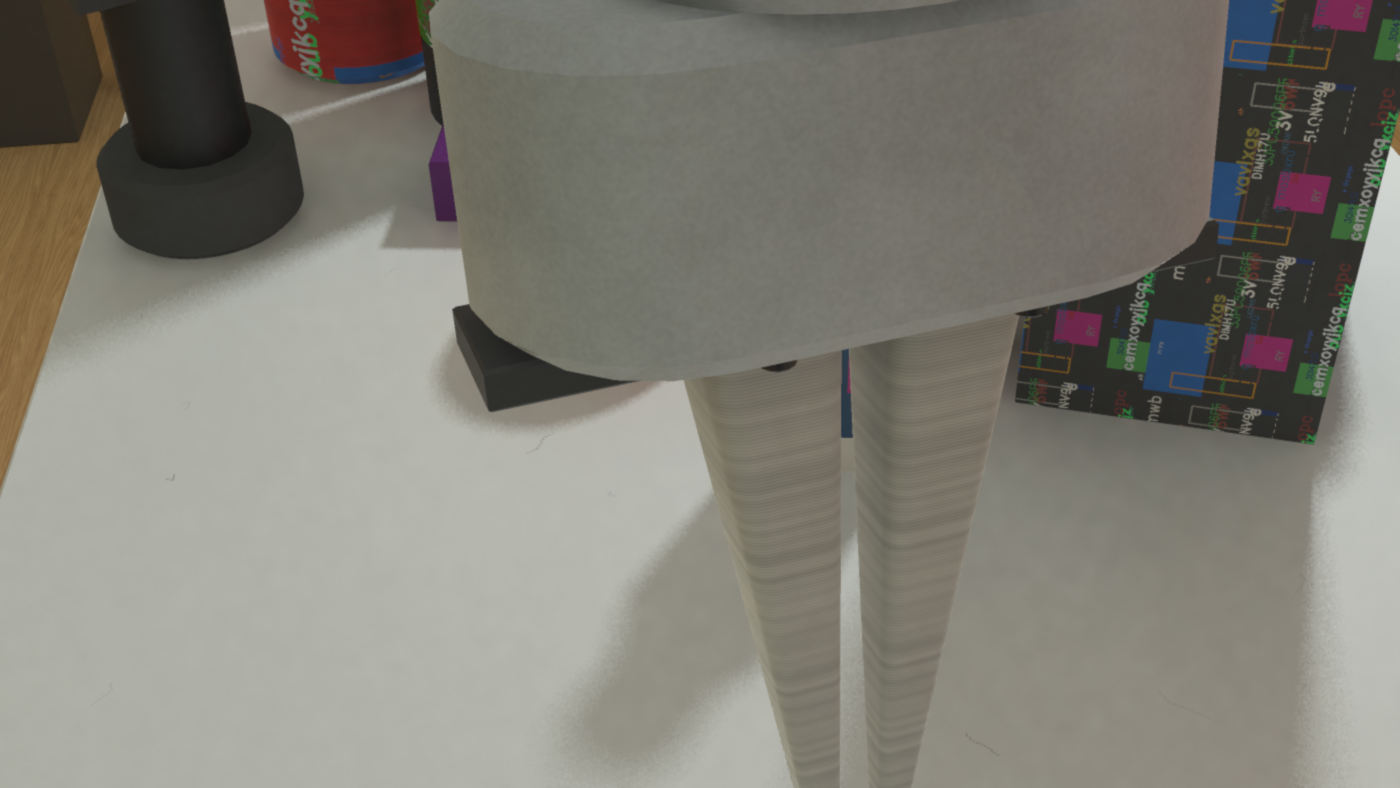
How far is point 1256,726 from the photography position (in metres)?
0.498

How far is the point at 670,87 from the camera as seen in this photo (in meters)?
0.181

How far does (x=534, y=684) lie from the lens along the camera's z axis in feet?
1.696

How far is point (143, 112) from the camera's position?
2.235 ft

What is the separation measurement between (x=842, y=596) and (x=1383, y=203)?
13.05 inches

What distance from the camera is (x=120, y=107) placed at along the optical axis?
207.3 centimetres

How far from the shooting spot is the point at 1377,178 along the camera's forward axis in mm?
530

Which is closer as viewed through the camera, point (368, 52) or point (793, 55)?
point (793, 55)

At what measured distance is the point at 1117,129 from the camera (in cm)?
20.1

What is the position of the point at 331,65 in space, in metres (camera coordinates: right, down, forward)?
(-0.175, -0.156, 0.813)

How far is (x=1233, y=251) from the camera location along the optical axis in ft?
1.832

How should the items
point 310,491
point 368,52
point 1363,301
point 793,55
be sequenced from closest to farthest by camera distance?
point 793,55
point 310,491
point 1363,301
point 368,52

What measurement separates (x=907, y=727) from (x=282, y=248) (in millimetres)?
503

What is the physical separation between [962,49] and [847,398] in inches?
15.14

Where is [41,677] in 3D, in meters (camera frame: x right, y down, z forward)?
(-0.201, 0.087, 0.524)

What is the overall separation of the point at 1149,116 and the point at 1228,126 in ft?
1.156

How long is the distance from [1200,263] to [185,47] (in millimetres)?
389

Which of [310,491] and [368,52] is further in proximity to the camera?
[368,52]

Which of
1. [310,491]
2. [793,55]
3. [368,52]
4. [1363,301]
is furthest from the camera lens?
[368,52]

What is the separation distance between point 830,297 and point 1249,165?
0.380 m

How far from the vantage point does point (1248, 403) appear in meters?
0.592

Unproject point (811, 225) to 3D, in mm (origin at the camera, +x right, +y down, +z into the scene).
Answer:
(13, -19, 193)
